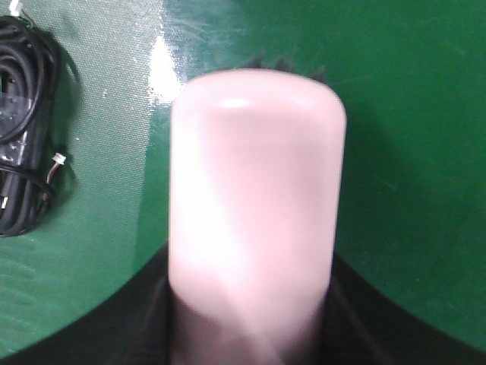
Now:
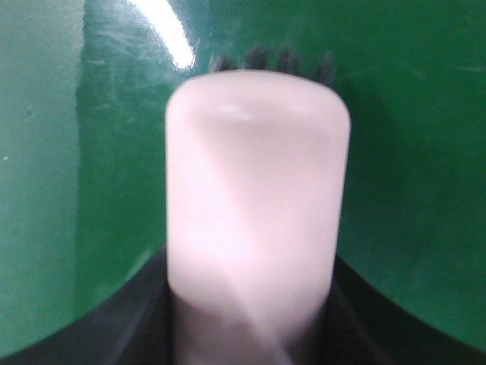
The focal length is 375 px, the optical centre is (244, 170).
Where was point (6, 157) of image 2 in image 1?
[78, 138]
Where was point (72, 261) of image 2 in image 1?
[132, 238]
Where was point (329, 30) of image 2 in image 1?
[379, 15]
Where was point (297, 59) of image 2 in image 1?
[351, 40]
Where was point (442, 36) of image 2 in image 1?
[476, 19]
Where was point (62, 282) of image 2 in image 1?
[121, 261]
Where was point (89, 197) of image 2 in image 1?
[154, 174]
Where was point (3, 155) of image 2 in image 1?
[76, 135]
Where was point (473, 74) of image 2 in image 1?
out of view
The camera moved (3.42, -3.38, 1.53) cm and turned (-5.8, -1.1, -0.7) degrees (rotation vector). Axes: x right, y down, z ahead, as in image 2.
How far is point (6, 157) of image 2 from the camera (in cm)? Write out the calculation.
Match in image 1: (78, 138)
Lens distortion: small
With the camera's turn undone = (78, 138) rotated by (5.8, 1.1, 0.7) degrees = (85, 98)
Disparity in x = 85 - 6 = 79 px
Pixels from centre = 85 - 244 = -159 px
Depth = (focal length * move right - pixels from centre * move ahead) / disparity = (375 * 3.42 - (-159) * 1.53) / 79 = (1282.5 - (-243.27)) / 79 = 1525.77 / 79 = 19.3 cm
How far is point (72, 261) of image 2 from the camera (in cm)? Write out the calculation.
Match in image 1: (132, 238)
Lens distortion: small
With the camera's turn undone = (132, 238) rotated by (5.8, 1.1, 0.7) degrees = (141, 198)
Disparity in x = 141 - 72 = 69 px
Pixels from centre = 141 - 244 = -103 px
Depth = (focal length * move right - pixels from centre * move ahead) / disparity = (375 * 3.42 - (-103) * 1.53) / 69 = (1282.5 - (-157.59)) / 69 = 1440.09 / 69 = 20.9 cm
